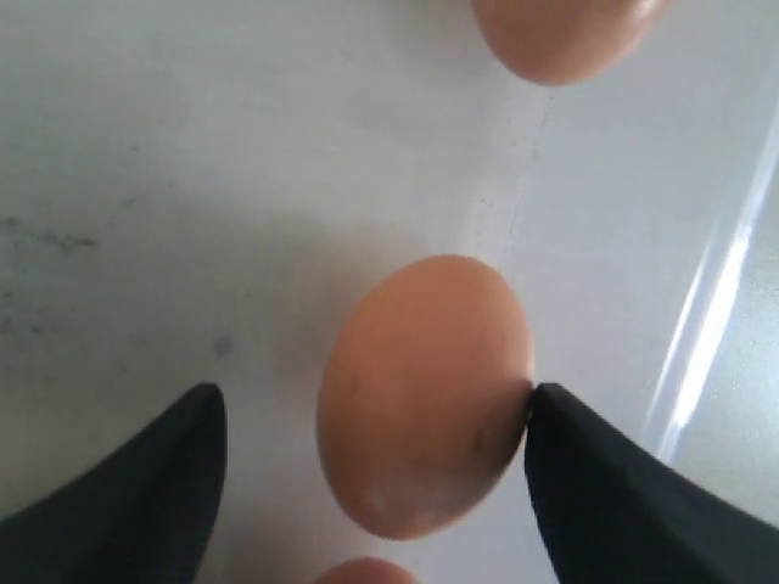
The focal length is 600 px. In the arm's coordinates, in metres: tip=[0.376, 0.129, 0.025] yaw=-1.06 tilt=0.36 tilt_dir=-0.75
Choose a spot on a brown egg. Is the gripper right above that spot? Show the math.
Brown egg: pixel (426, 386)
Where the gripper would land: (384, 424)
Offset right in the image ≈ 0.003 m
Offset up in the image ≈ 0.014 m
Image right, in the arm's axes = (cos(yaw), sin(yaw)) = (cos(-1.06), sin(-1.06)) = (0.489, -0.872)
Image up, in the arm's axes = (-sin(yaw), cos(yaw)) = (0.872, 0.489)
Move = offset right * image right + offset up * image up = 0.003 * (0.489, -0.872) + 0.014 * (0.872, 0.489) = (0.014, 0.004) m
Goal = tip + move = (0.376, 0.129) + (0.014, 0.004) = (0.390, 0.133) m
Distance to move = sqrt(0.014^2 + 0.004^2) = 0.015 m
Lined up (within 0.02 m)? 0.015 < 0.02, so yes
